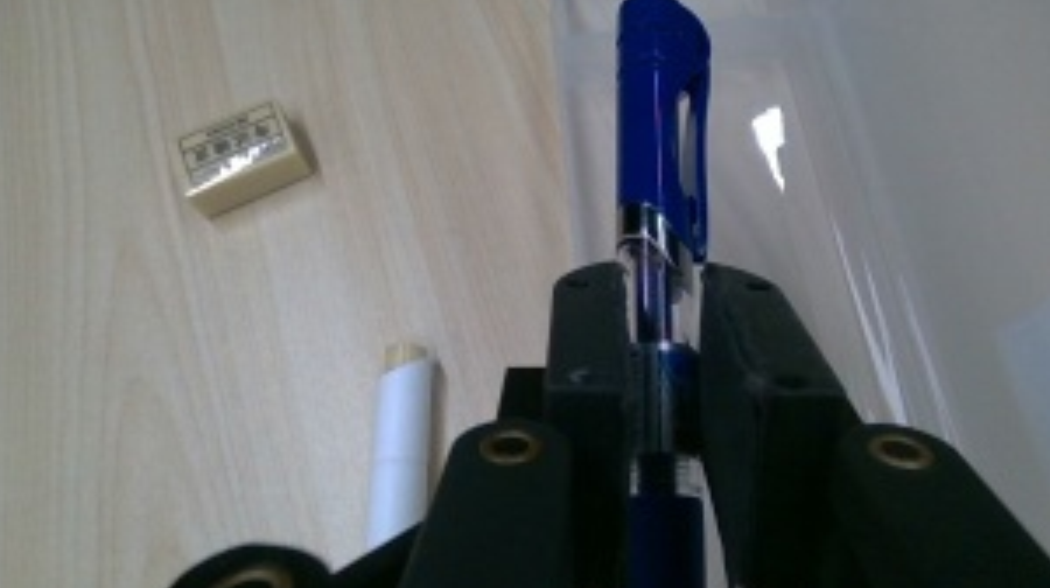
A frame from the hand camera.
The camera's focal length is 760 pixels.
Q1. If a person has spotted the white pen @ (400, 418), is looking rightward in the picture the right advice for finding the blue pen @ (663, 36)?
A1. yes

Q2. Does nudging the blue pen @ (663, 36) on its left side, as the camera sees it, move it farther or closer, relative to the white pen @ (400, 418)?
A2. farther

Q3. A graduated filter darkens the photo progressively toward its top edge. Which of the white pen @ (400, 418) or the blue pen @ (663, 36) gets darkened more?
A3. the blue pen

Q4. If you scatter-plot the objects' pixel coordinates on matplotlib's default y-up axes without inverting them, which of the blue pen @ (663, 36) or the white pen @ (400, 418) is plotted higher?
A4. the white pen

